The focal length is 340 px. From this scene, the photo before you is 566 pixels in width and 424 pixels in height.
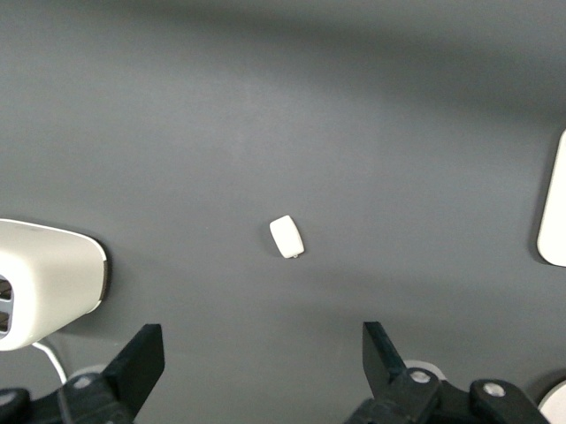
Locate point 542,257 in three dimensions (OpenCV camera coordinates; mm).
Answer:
(396, 64, 523)

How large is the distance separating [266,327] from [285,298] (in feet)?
0.196

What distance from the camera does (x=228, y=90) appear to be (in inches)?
21.18

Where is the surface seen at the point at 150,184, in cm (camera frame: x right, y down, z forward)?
(-22.2, -5.2, 56.2)

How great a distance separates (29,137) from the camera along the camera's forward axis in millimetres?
568

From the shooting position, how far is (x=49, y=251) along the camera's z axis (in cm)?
48.4

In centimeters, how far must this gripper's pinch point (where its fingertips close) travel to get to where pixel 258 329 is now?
43.0

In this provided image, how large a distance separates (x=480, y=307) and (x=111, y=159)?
0.645m

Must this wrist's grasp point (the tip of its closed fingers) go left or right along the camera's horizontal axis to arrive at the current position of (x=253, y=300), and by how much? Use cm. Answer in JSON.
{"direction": "left", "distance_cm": 4.3}

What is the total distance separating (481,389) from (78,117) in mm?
645

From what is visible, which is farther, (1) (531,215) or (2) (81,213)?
(2) (81,213)

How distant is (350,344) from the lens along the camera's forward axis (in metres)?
0.565

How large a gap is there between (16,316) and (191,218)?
0.259m

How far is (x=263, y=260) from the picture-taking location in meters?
0.562

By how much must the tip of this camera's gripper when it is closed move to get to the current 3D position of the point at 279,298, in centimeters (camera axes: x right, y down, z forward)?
(-0.1, 7.4, 40.2)

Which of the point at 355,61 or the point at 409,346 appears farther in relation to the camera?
the point at 409,346

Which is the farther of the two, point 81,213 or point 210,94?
point 81,213

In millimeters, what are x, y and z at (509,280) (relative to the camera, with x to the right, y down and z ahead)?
(354, 102, 536)

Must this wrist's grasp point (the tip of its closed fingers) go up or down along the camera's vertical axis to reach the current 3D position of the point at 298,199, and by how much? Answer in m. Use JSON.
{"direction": "up", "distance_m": 0.089}

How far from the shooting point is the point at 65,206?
1.892ft

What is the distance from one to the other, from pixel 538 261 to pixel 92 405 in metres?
0.626

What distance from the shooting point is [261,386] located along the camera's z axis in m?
0.583

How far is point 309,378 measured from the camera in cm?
57.6

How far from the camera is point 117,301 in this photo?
0.588 metres

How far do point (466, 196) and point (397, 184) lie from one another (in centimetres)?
10.8
